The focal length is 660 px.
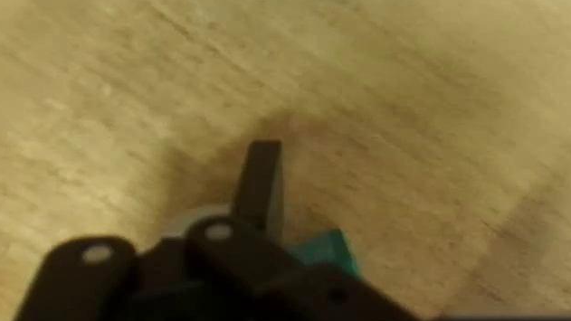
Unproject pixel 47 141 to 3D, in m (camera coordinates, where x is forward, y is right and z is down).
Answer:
(0.181, -0.062, -0.005)

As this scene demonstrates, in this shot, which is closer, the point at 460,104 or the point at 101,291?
the point at 101,291

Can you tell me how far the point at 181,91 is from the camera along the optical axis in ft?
0.587

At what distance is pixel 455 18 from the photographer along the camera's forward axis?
176mm

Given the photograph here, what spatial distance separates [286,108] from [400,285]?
0.208 feet

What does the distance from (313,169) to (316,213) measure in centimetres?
1.3

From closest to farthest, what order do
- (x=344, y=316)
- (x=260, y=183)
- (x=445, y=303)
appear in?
(x=344, y=316) < (x=260, y=183) < (x=445, y=303)

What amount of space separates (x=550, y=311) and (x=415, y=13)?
102mm

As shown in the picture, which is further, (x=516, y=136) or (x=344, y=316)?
(x=516, y=136)

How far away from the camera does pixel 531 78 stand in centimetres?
18.1

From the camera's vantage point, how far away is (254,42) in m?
0.176

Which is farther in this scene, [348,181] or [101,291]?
[348,181]

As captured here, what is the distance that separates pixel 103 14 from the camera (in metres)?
0.173

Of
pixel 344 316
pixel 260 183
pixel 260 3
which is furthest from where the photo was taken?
pixel 260 3

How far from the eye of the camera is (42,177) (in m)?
0.184

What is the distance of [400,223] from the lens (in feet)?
0.628

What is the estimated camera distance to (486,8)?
175 millimetres

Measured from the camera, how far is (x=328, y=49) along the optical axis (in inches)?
6.98

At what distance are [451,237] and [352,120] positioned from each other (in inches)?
1.82

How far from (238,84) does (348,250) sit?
56 mm

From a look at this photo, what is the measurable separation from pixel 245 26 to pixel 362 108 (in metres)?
0.039

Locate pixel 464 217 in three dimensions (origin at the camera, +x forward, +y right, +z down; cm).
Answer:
(19.2, 5.3, 1.7)

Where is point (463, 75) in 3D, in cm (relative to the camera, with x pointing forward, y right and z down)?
(18.0, 5.0, -2.4)
